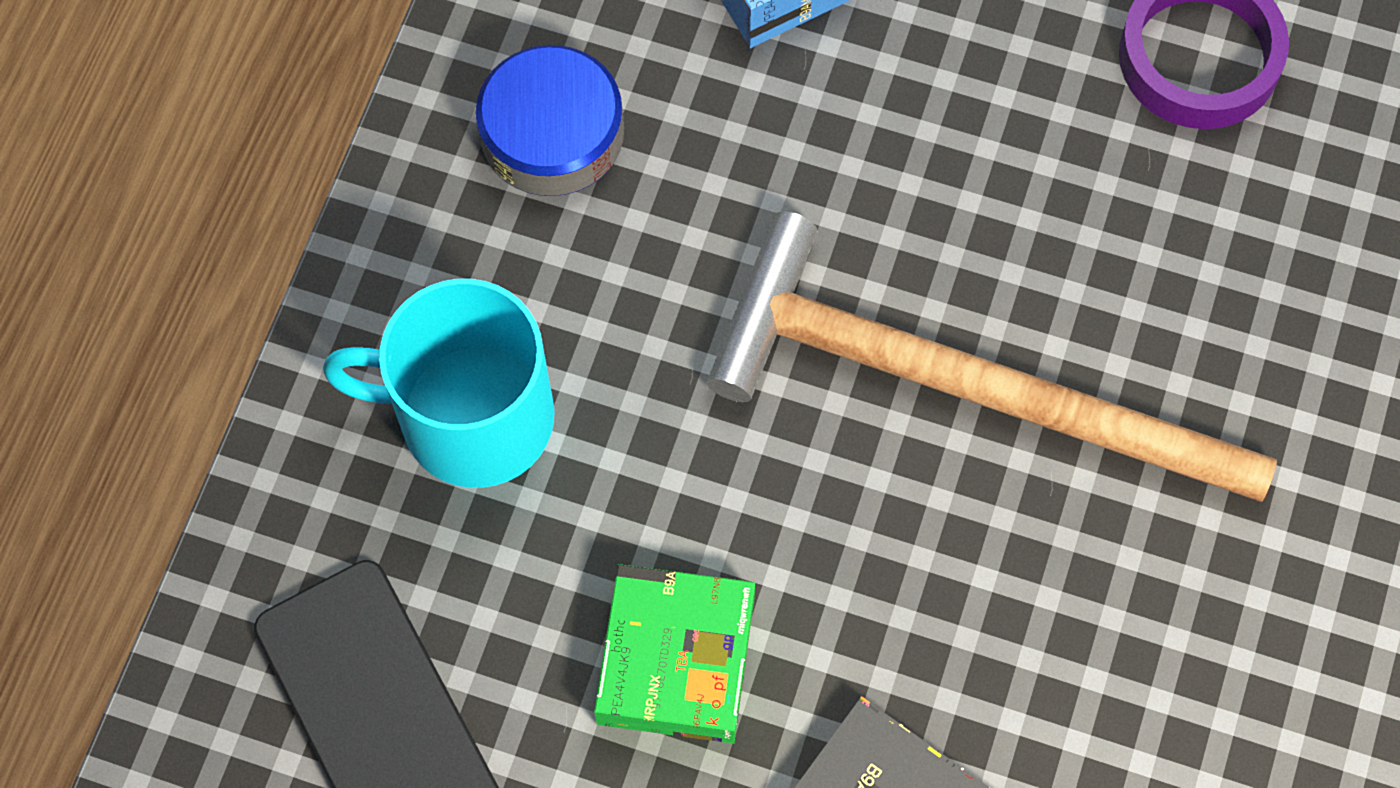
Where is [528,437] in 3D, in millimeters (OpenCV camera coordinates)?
(-93, 24, 1326)

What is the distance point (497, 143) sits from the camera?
4.586 feet

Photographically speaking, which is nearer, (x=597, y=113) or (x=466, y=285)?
(x=466, y=285)

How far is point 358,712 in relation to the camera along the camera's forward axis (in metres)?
1.306

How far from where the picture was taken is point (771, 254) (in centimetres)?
138.1

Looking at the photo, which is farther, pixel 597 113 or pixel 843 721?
pixel 597 113

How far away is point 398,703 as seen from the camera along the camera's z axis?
130.8 cm

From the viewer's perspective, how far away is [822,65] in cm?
145.3

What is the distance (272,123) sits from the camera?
7.548ft

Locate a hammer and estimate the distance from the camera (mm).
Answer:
[953, 372], 1355 mm

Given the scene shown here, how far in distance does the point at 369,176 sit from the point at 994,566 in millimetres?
430

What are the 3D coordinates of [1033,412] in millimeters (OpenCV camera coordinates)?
(185, 10, 1351)

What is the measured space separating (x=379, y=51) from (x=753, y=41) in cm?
94.6

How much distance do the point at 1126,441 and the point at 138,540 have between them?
3.599ft

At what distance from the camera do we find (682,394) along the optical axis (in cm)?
137.9

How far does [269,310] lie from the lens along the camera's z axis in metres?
2.231

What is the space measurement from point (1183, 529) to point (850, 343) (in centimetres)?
21.1

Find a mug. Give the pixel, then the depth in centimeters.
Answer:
(460, 379), 137.9 centimeters

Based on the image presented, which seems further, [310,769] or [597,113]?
[597,113]
